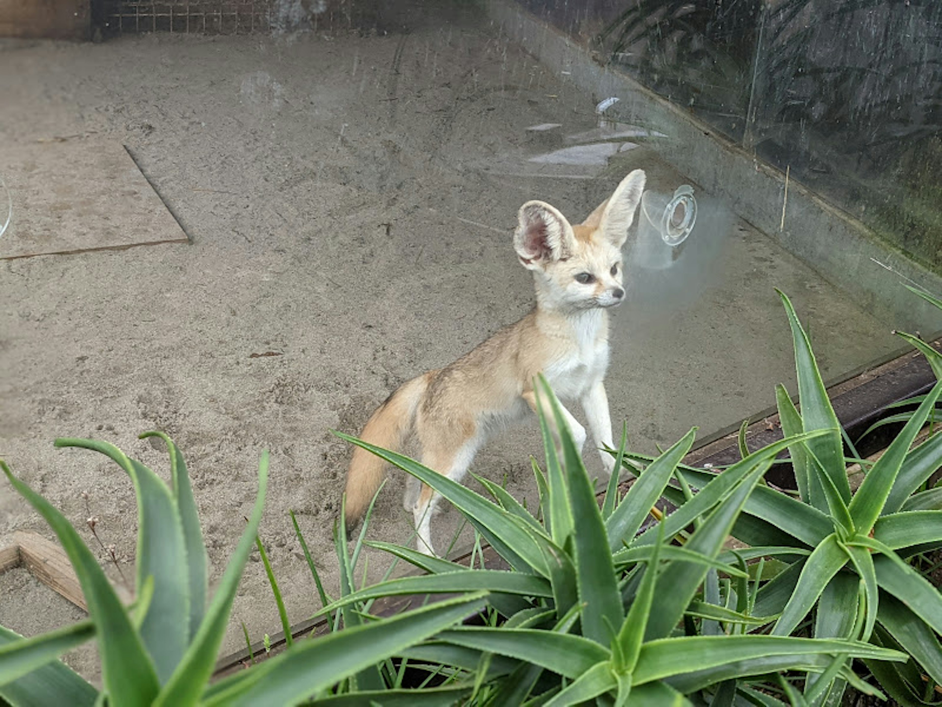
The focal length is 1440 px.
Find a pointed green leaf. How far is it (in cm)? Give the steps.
Pixel: (587, 540)
Endpoints: (542, 376), (608, 644)
Size in the image = √((608 − 542)² + (644 − 376)²) = 276 px
Physical size ≈ 17.5 cm
Distance from the camera = focal length × physical size / size in the image = 1440 × 17.5 / 276 = 91.3 cm
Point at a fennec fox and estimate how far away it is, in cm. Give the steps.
Pixel: (516, 356)
Endpoints: (352, 526), (643, 172)
Size in the image = √((643 − 352)² + (526 − 172)²) = 458 px
Physical size ≈ 44.1 cm
Distance from the camera = focal length × physical size / size in the image = 1440 × 44.1 / 458 = 138.7 cm
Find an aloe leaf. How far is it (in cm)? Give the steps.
Pixel: (742, 657)
Endpoints: (635, 666), (904, 653)
Size in the image = √((904 − 635)² + (666 − 653)²) = 269 px
Physical size ≈ 17.0 cm
Distance from the camera = focal length × physical size / size in the image = 1440 × 17.0 / 269 = 91.0 cm
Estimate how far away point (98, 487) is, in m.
1.281
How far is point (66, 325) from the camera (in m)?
1.277
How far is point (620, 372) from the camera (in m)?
1.518
